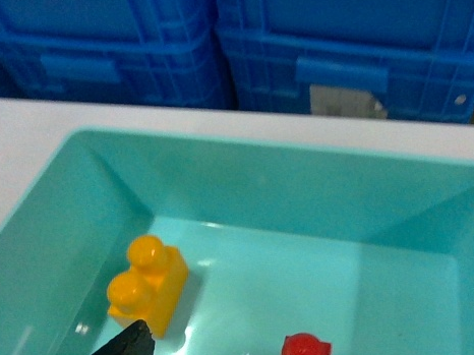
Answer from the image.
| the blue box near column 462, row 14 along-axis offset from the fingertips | 37 centimetres. |
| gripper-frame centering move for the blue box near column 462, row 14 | Right 16 centimetres and up 5 centimetres. |
